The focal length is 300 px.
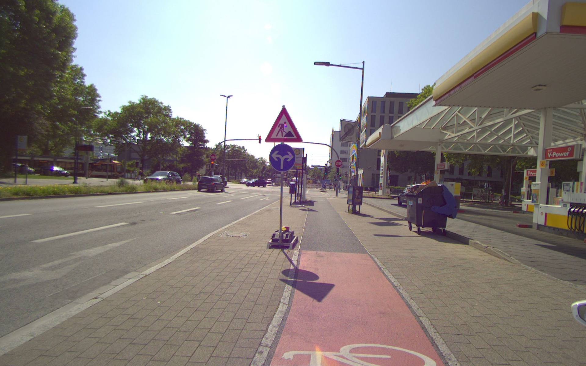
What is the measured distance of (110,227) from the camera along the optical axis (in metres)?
7.85

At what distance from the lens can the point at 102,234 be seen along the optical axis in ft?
22.9

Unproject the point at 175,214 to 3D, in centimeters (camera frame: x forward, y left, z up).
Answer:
(1120, 446, -104)

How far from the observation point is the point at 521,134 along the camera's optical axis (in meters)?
23.2

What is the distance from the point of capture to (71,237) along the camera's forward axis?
6507mm

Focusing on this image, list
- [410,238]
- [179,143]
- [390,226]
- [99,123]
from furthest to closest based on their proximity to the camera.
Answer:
[179,143]
[99,123]
[390,226]
[410,238]

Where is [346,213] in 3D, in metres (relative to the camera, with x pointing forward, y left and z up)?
(13.43, -2.27, -1.22)

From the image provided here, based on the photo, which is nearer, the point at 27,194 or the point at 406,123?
the point at 27,194

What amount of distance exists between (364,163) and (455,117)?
9996mm

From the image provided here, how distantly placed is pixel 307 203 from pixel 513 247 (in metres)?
11.7

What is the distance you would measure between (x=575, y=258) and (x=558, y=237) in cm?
422

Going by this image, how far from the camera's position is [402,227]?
380 inches

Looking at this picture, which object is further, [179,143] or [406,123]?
[179,143]

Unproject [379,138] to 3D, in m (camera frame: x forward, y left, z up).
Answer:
(25.15, -7.02, 3.77)

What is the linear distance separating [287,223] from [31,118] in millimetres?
33928

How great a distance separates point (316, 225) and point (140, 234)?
4.93 metres

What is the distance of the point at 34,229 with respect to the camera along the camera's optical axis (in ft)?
22.6

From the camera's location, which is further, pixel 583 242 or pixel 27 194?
pixel 27 194

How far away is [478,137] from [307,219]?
963 inches

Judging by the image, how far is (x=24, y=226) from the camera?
7.09 meters

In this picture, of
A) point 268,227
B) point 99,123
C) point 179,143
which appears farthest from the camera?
point 179,143

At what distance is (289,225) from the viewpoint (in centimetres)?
938

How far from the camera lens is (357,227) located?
373 inches
